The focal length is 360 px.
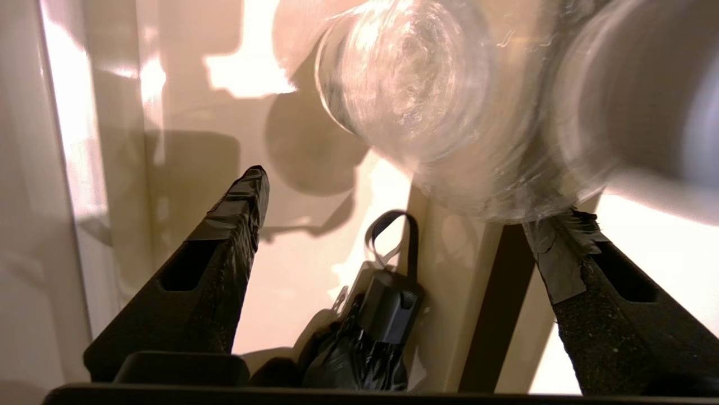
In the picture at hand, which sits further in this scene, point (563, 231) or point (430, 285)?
point (430, 285)

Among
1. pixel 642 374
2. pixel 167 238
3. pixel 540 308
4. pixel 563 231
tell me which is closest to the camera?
pixel 642 374

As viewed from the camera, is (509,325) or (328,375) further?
(328,375)

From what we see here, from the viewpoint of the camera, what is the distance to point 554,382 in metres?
0.16

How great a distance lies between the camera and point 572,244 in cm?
9.5

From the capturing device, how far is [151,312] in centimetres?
6.9

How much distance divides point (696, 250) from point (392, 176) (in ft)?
0.50

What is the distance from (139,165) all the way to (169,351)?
0.16m

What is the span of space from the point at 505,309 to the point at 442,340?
62 millimetres

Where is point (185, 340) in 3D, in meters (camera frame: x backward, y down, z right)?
(-0.067, 0.025, -0.033)

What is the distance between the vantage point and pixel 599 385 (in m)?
0.08

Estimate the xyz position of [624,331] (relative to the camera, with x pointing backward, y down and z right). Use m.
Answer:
(-0.073, 0.026, 0.053)

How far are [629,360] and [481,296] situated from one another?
0.12 m

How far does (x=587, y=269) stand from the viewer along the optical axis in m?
0.09

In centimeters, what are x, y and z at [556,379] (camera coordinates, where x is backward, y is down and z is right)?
(-15.8, 7.7, 8.5)

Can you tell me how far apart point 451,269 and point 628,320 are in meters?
0.15

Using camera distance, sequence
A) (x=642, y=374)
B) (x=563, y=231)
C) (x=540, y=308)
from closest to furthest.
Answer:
(x=642, y=374) < (x=563, y=231) < (x=540, y=308)

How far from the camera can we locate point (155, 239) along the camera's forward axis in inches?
8.54

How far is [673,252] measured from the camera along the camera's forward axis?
138 millimetres

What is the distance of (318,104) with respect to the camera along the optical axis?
0.684 feet

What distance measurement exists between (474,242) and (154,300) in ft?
0.53

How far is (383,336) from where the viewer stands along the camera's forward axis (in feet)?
0.79

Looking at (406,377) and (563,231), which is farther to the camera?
(406,377)
